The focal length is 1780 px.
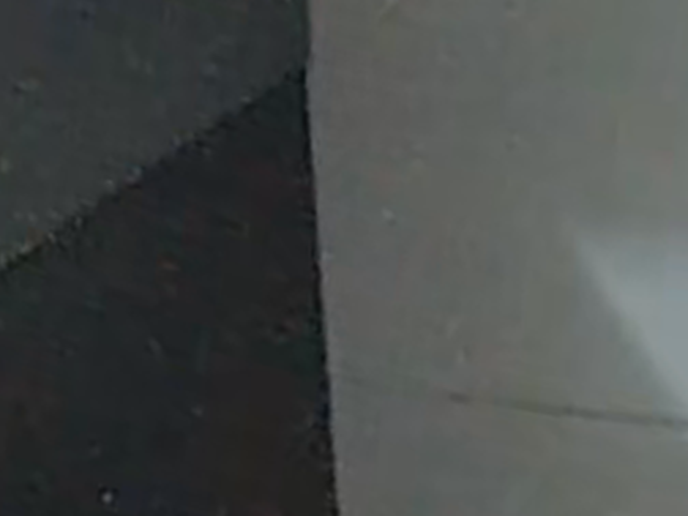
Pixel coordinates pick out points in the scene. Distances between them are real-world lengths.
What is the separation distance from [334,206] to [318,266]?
3.4cm

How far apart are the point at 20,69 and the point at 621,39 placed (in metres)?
0.31

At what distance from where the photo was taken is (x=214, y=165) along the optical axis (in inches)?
34.35

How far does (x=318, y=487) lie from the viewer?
986mm

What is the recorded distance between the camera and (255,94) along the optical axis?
900mm

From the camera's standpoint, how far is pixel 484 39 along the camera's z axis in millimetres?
905

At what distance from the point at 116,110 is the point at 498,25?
218 mm

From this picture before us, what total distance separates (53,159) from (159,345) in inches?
5.32

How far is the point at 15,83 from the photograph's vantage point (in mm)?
719

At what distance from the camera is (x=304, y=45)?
93.0 cm

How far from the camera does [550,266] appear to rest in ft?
3.04

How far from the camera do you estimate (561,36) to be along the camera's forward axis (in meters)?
0.89

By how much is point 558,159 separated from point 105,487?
0.28 meters

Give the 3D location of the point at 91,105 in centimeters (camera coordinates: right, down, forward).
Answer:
(-10.8, -6.5, 76.3)

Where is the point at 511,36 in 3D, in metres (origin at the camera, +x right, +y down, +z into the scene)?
(0.082, -0.109, 0.900)

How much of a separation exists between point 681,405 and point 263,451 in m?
0.22

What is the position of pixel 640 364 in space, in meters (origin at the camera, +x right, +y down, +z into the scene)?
(0.150, 0.055, 0.920)

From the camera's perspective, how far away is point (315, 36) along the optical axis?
36.66 inches
